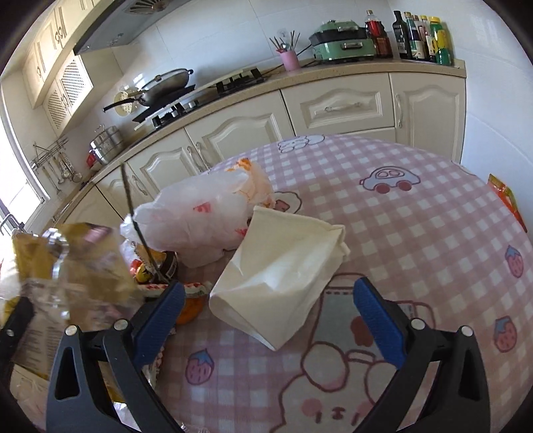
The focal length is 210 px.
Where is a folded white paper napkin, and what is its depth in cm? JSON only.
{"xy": [283, 266], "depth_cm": 11.7}
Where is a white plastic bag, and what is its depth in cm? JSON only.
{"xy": [197, 216], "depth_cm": 16.2}
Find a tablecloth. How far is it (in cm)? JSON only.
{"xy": [416, 233], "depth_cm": 14.0}
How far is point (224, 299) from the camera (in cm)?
10.1
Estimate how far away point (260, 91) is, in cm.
61.0
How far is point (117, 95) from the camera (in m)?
1.009
